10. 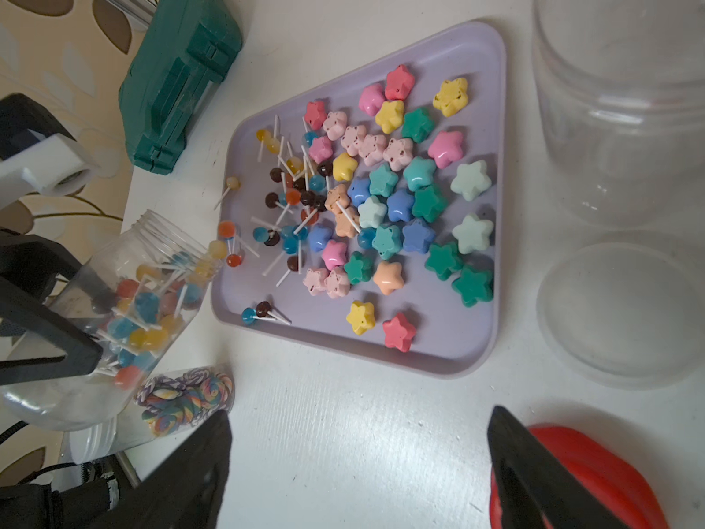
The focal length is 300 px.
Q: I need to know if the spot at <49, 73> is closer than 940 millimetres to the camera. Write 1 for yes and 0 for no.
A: 1
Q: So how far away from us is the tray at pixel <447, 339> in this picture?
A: 195 millimetres
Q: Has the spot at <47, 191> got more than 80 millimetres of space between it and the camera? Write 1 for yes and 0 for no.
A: 1
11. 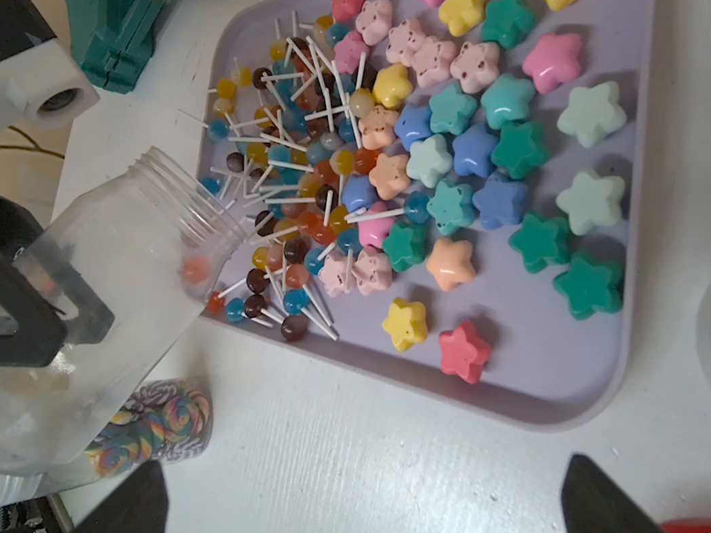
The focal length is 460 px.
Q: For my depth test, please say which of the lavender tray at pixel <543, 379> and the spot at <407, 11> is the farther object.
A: the spot at <407, 11>
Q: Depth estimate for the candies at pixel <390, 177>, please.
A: 230 millimetres
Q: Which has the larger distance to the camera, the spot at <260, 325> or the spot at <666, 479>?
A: the spot at <260, 325>
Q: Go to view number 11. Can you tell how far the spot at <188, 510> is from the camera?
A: 346 millimetres
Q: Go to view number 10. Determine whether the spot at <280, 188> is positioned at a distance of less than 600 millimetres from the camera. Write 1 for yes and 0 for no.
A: 1
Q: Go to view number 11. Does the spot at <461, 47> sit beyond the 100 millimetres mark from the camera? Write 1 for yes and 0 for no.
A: 1
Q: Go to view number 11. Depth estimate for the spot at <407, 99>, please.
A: 241 millimetres
